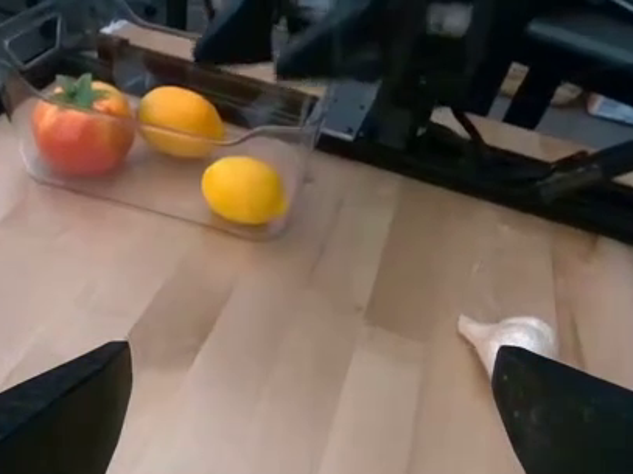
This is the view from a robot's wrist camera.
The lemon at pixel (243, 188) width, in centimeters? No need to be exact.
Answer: It's about 6 cm across.
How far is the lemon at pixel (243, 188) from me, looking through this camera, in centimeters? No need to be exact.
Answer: 38 cm, roughly.
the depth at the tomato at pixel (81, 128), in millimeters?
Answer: Estimated at 381 mm.
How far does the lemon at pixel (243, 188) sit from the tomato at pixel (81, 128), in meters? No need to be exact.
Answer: 0.13 m
